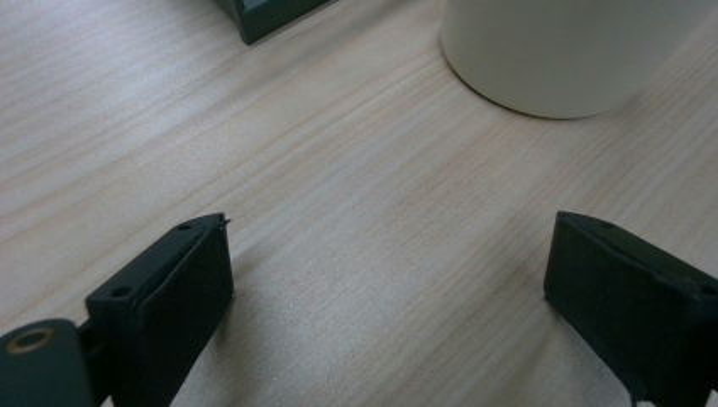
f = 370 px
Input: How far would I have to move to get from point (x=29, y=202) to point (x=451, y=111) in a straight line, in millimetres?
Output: 140
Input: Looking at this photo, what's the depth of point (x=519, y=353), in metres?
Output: 0.094
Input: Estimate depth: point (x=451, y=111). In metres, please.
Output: 0.131
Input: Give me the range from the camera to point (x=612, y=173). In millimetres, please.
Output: 120
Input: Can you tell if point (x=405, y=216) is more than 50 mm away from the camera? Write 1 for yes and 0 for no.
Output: 1
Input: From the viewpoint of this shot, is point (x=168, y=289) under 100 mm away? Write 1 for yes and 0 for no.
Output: 1
